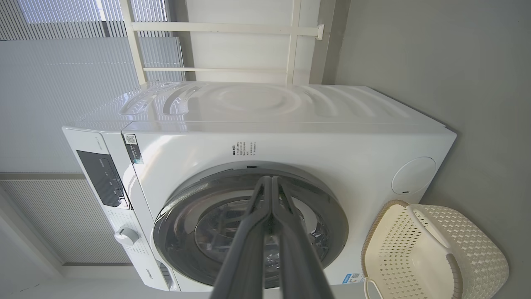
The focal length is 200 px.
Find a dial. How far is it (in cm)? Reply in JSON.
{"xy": [126, 236], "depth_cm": 49.4}
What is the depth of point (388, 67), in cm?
63.4
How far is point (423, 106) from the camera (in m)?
0.50
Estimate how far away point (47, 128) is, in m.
1.12
